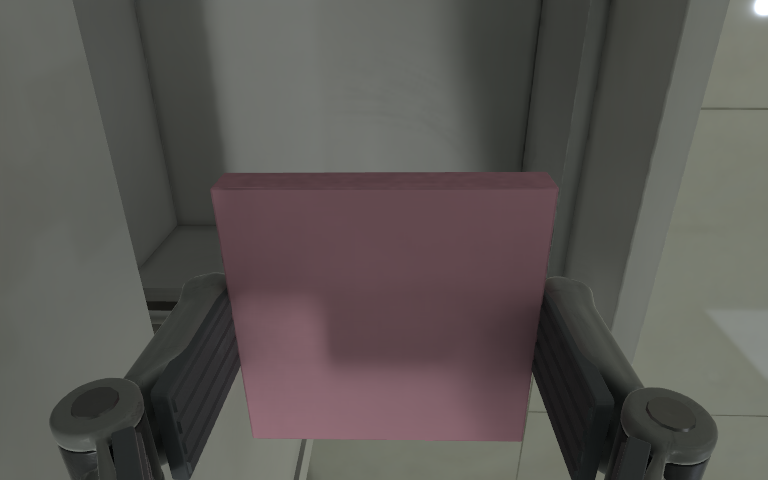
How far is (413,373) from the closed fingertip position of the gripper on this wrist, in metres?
0.01

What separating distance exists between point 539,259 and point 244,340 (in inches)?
2.97

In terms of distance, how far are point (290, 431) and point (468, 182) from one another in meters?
0.09

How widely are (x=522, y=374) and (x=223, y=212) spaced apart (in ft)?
0.28

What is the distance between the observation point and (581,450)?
0.335 ft

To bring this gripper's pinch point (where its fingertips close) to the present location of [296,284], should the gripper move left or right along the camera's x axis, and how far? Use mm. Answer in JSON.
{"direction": "left", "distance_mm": 21}

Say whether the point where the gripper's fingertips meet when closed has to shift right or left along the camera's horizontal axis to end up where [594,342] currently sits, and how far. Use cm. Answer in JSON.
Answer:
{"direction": "right", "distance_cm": 4.3}

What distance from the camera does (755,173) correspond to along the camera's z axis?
2.675 ft

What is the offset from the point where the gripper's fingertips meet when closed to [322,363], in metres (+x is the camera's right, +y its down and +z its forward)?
(-0.016, 0.009, 0.003)

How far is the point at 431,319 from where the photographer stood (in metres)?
0.13

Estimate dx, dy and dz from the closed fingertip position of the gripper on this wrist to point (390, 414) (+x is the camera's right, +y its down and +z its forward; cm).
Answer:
(0.1, 2.4, 1.0)

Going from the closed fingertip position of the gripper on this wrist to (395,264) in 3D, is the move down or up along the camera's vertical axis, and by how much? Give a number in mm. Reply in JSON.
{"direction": "up", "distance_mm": 17}

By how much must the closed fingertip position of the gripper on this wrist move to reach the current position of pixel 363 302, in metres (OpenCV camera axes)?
(-0.005, -0.008, -0.006)

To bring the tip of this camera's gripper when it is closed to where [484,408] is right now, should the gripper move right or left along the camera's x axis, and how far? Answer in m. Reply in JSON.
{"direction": "right", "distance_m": 0.027}

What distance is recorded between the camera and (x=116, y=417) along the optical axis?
9.1 cm

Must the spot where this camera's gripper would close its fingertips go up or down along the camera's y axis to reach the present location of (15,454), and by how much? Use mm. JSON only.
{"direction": "down", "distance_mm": 56}

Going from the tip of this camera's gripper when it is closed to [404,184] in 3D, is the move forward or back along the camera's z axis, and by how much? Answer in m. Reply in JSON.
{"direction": "back", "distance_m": 0.018}

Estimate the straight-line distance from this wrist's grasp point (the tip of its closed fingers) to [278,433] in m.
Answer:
0.05

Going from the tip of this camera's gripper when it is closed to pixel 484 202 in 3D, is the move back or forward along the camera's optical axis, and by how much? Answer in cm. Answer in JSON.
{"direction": "back", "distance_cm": 1.9}

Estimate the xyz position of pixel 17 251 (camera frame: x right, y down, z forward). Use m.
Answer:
(-0.135, 0.004, 0.195)
